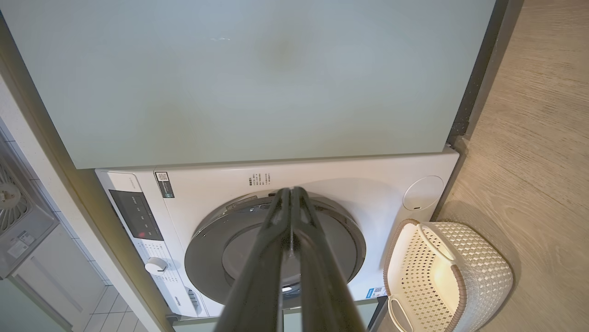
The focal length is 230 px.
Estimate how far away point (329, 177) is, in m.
0.508
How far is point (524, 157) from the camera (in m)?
0.405
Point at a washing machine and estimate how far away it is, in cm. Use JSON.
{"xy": [191, 209], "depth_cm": 50.4}
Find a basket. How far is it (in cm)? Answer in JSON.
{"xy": [440, 294], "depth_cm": 62.0}
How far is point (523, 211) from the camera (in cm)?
40.7
